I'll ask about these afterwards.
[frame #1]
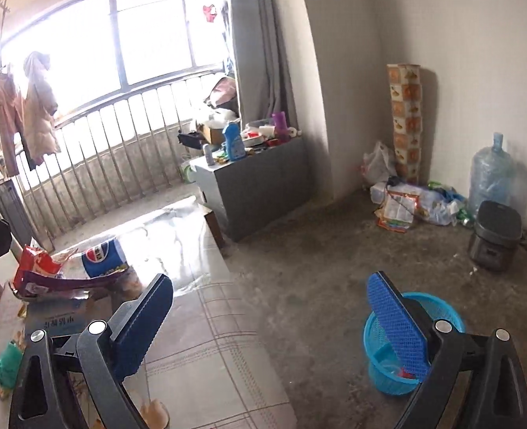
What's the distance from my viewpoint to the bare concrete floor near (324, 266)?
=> 3.1 ft
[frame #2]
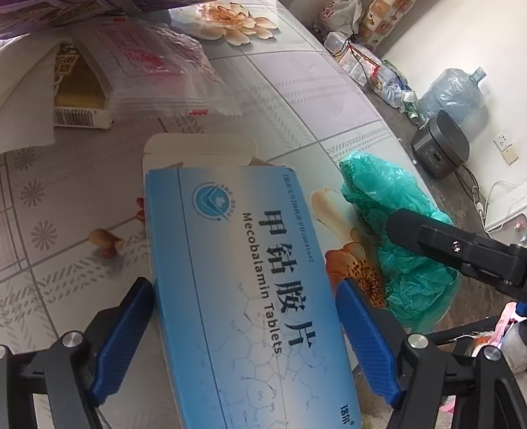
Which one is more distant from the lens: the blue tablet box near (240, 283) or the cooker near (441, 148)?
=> the cooker
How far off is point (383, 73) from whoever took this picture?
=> 3.9 ft
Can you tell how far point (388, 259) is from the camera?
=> 0.5 ft
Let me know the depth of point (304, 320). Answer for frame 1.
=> 2.4 ft
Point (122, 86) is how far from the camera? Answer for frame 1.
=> 6.1 ft
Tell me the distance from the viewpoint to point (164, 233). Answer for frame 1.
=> 1.6 ft
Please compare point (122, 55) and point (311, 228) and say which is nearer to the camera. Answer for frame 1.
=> point (311, 228)
